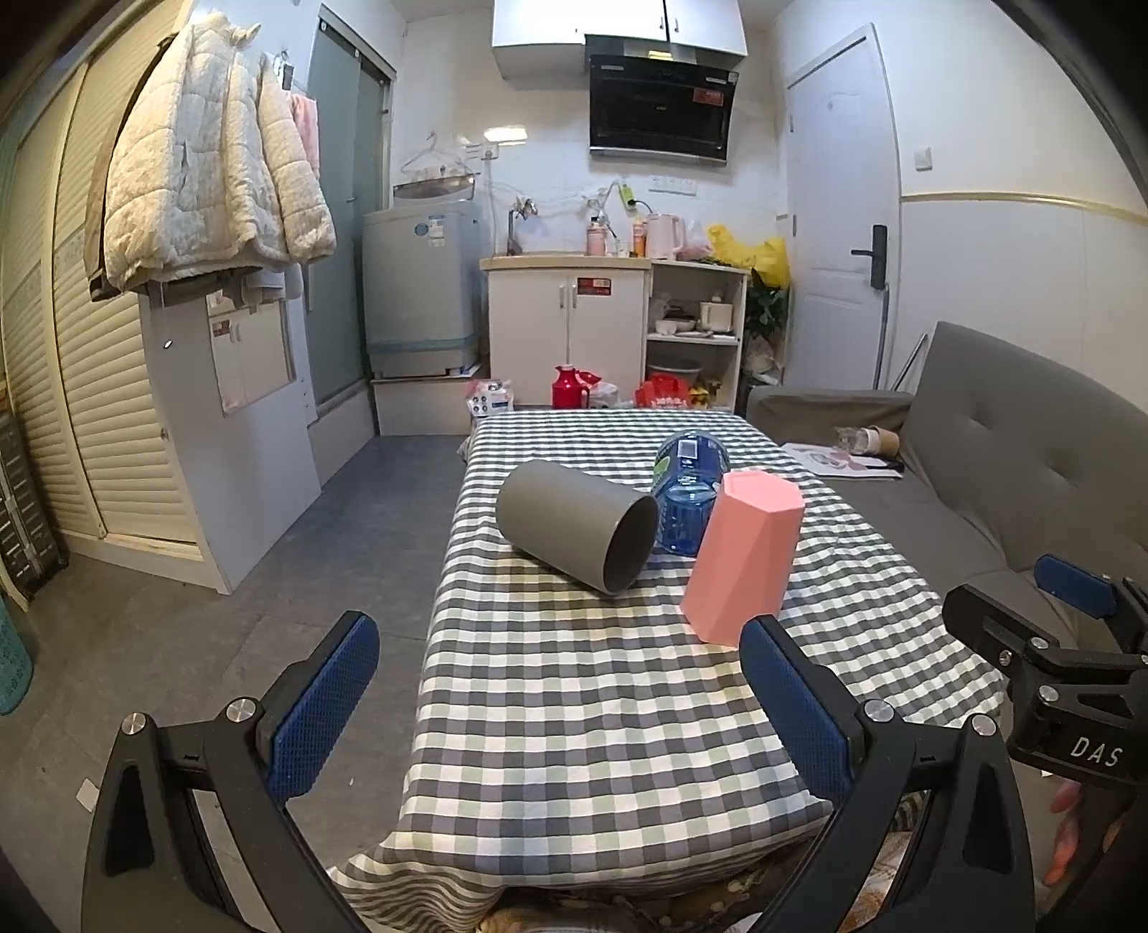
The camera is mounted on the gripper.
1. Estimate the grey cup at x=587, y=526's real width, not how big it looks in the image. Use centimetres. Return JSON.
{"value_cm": 6.6}
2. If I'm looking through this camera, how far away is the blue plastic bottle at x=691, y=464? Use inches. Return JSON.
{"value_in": 12.9}
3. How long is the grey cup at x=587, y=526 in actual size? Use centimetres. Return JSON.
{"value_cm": 11.6}
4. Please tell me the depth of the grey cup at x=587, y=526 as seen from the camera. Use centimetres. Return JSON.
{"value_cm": 26.9}
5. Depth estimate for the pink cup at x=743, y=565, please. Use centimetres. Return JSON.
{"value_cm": 22.4}
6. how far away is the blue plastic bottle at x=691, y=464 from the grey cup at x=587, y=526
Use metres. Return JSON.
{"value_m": 0.110}
